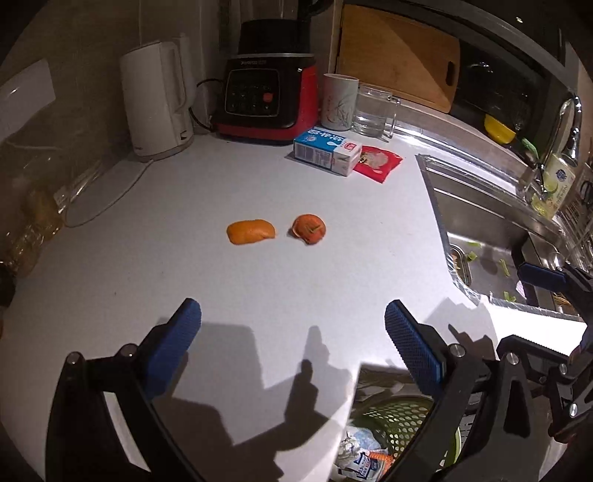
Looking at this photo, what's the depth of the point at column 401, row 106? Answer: around 48.5 centimetres
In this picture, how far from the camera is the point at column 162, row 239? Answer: around 25.6 centimetres
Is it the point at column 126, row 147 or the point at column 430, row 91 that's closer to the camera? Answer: the point at column 126, row 147
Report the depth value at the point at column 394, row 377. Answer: around 16.2 centimetres
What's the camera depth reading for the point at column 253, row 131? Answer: around 41.4 centimetres
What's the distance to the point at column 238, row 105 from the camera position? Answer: around 39.1 centimetres
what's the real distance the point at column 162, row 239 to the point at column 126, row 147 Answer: around 38.7 centimetres
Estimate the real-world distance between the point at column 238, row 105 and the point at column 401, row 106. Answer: around 42.1 centimetres
